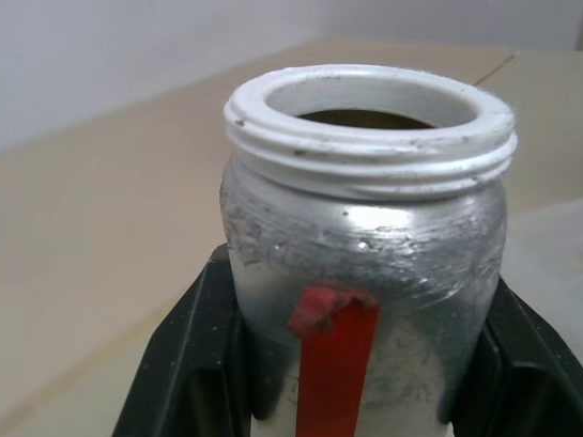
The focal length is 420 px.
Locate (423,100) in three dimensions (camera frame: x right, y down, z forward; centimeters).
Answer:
(2.1, -1.9, 6.8)

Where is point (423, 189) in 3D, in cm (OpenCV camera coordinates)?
(1.6, -0.4, 5.2)

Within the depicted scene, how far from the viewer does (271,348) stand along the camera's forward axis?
0.06 m

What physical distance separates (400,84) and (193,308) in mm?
50

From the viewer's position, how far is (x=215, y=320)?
6.5 centimetres

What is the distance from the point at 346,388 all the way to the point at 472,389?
0.02 m

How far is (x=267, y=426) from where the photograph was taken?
0.233ft

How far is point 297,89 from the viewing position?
0.225ft

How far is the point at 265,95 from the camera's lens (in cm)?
6.4

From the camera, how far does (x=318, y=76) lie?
0.228 ft

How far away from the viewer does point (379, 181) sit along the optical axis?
0.05 m

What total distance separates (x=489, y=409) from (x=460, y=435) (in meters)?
0.01

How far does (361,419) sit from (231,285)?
29 mm

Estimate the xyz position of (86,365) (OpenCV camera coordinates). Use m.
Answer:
(-0.102, 0.074, 0.209)

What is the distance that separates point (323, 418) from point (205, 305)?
25mm

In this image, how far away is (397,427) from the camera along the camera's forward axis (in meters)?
0.07

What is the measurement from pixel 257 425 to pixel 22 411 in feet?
0.57

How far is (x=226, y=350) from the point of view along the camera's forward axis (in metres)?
0.06
